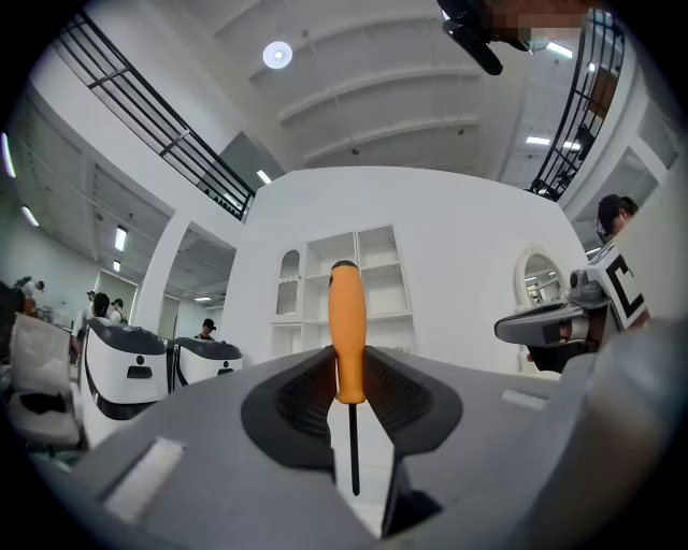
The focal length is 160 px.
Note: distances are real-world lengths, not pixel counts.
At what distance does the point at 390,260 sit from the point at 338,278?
3.861 ft

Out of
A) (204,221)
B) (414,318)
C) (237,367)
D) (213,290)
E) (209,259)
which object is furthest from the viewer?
(213,290)

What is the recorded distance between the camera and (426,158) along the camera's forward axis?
151.53 inches

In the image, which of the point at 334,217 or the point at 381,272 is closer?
the point at 381,272

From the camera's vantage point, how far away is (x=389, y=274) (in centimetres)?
111.2

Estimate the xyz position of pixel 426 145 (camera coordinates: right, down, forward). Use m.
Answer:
(2.210, -3.489, 3.511)

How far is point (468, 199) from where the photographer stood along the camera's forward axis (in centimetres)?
117.4

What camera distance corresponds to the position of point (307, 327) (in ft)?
3.440

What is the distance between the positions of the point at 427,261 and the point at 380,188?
91.8 centimetres

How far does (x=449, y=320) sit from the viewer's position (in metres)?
0.914

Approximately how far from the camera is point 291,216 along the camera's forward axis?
1804 millimetres

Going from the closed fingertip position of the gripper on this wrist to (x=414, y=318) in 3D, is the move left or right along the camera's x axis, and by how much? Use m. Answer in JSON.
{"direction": "right", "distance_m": 0.360}

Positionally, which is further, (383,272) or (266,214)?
(266,214)

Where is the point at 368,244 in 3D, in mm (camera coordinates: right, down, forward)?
(180, -224, 1280)

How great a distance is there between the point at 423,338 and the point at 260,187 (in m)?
3.167

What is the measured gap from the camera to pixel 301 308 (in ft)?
3.408

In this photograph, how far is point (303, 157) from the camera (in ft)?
13.459

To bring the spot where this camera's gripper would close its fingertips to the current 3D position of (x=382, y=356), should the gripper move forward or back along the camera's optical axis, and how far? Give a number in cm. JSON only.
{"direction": "back", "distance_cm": 2.1}

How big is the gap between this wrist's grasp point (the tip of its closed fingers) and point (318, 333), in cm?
116.6

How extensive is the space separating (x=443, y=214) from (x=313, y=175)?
1.734 meters

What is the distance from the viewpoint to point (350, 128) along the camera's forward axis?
336.8 cm

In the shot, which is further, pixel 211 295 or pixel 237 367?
pixel 211 295

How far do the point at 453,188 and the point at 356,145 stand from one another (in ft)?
12.123

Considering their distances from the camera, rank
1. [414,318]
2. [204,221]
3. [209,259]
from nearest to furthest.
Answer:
1. [414,318]
2. [204,221]
3. [209,259]

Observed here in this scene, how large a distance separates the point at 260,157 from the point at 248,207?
1613 millimetres

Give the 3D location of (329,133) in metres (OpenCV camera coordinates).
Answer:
(-0.427, -3.653, 3.491)

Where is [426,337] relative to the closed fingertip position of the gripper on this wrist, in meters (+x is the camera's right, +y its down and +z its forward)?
(0.503, 0.365, 0.817)
